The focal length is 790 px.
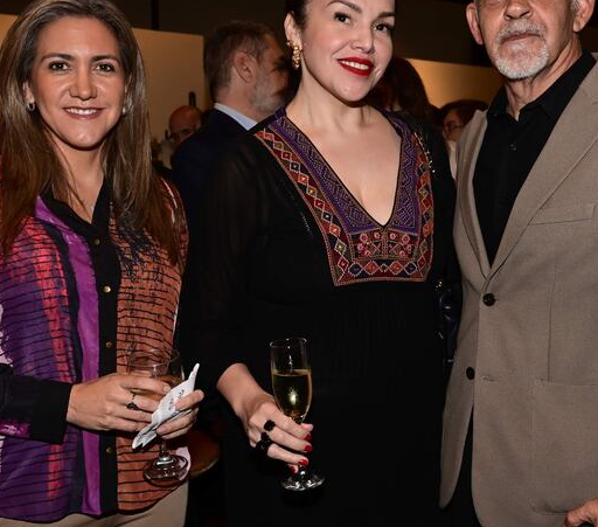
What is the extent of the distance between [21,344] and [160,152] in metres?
6.04

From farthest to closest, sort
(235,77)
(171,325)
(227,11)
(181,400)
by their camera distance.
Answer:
(227,11) > (235,77) > (171,325) > (181,400)

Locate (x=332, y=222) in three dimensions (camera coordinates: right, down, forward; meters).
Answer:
(0.08, -0.10, 1.91)

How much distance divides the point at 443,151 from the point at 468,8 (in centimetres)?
38

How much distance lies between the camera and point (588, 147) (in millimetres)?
1627

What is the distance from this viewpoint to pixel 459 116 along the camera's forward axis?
5.67m

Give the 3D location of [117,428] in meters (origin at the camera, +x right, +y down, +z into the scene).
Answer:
(-0.37, 0.34, 1.64)

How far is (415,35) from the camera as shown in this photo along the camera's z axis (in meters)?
11.9

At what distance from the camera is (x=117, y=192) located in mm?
1902

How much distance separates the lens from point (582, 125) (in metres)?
1.66

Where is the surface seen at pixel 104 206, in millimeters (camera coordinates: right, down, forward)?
(-455, -134, 1858)

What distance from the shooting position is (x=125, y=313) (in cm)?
177

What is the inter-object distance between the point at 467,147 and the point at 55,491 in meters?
1.28

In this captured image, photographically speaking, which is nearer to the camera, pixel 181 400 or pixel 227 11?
pixel 181 400

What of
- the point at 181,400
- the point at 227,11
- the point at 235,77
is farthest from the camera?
the point at 227,11

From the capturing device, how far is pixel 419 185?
79.4 inches

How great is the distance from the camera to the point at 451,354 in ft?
6.63

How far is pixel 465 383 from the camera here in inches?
72.7

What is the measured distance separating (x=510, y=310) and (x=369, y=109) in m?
0.71

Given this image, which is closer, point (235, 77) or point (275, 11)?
point (235, 77)

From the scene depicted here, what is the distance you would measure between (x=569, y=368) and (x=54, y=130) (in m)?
1.25

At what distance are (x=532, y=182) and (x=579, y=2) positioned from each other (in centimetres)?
50
